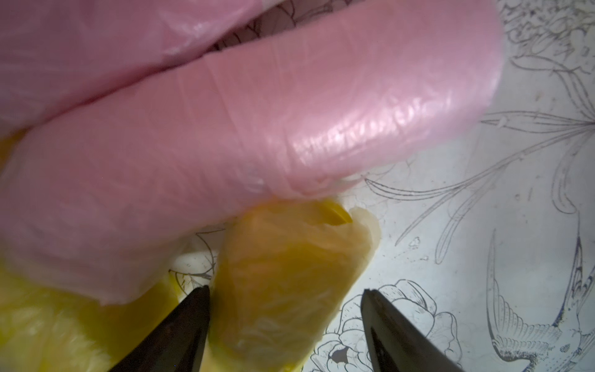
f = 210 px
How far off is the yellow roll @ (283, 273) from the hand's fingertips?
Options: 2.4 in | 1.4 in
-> 1.4 in
